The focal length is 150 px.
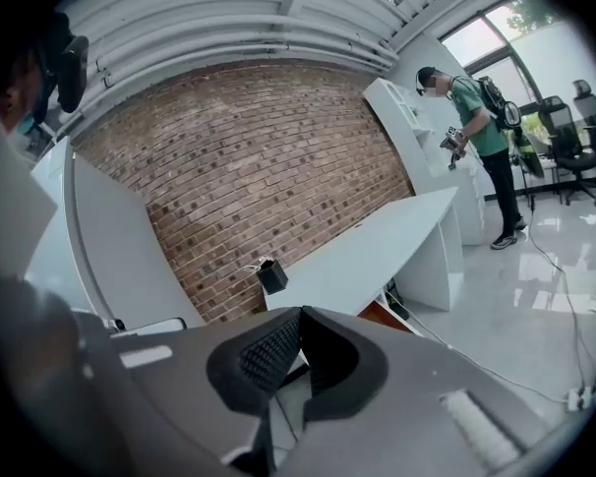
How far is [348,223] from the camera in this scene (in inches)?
41.40

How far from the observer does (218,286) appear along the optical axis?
2.514 feet

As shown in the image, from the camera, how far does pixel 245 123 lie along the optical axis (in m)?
0.820

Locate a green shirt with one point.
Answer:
(475, 112)

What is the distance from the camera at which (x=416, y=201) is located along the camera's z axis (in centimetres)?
80.1

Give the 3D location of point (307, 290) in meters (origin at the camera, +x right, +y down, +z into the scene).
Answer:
(0.034, 0.194, 0.531)

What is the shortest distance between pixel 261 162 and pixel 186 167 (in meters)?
0.456

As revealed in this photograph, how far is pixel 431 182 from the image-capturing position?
1.081 m

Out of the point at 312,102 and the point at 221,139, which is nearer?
the point at 221,139

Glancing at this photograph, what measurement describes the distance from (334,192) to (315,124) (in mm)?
584

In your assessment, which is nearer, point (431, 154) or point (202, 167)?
point (202, 167)

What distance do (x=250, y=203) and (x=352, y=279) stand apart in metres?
0.687

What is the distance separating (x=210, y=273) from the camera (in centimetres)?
75.5

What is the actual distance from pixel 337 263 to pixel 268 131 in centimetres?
95.3

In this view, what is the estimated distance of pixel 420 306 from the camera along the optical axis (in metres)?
0.871

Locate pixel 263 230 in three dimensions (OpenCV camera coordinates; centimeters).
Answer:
(-20.6, -4.6, 85.8)

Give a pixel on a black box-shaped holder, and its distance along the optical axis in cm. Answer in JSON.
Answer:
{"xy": [273, 275], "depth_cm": 60.6}

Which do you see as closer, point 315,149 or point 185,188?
point 185,188

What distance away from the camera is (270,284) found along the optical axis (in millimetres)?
616
